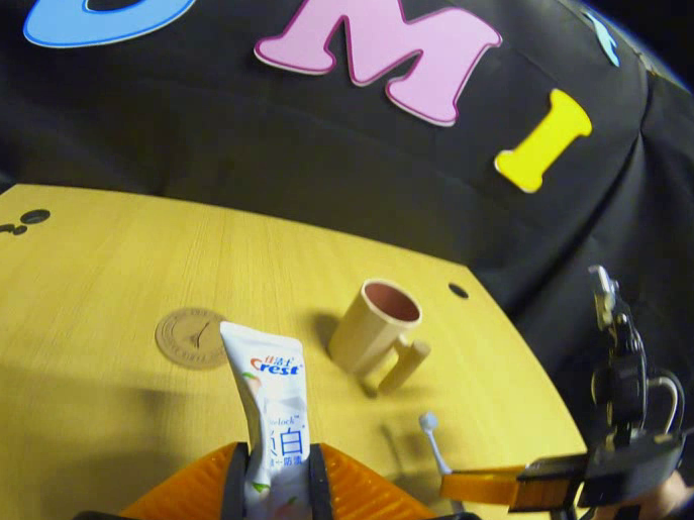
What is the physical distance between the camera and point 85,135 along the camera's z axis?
1.196 feet

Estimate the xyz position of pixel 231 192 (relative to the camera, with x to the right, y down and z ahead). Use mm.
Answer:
(-198, -142, 540)

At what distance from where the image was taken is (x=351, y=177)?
1.871 ft

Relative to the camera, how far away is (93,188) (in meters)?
0.445

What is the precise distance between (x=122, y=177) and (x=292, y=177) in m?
0.304

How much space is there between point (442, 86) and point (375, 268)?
0.416m

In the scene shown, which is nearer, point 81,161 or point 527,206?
point 81,161

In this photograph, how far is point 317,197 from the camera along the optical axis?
23.14 inches

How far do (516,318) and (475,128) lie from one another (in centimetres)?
68.2

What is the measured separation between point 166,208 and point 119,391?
40.6 cm

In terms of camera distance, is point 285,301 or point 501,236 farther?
point 501,236

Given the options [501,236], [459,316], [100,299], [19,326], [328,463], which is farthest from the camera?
[501,236]

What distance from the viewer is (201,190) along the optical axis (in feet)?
1.712

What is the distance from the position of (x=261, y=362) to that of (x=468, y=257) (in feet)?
2.409

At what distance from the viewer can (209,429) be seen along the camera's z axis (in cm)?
22.8

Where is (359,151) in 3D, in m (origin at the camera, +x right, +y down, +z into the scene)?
(0.028, -0.213, 0.536)

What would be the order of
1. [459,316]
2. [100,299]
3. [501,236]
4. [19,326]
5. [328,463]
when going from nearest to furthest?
1. [328,463]
2. [19,326]
3. [100,299]
4. [459,316]
5. [501,236]

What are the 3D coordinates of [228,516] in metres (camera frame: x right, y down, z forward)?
(-0.030, 0.084, 0.060)

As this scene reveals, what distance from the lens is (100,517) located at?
0.038 m

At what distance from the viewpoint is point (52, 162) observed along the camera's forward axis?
365 mm

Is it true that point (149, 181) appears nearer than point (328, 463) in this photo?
No

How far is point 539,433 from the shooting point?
399 mm

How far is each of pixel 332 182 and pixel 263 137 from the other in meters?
0.154
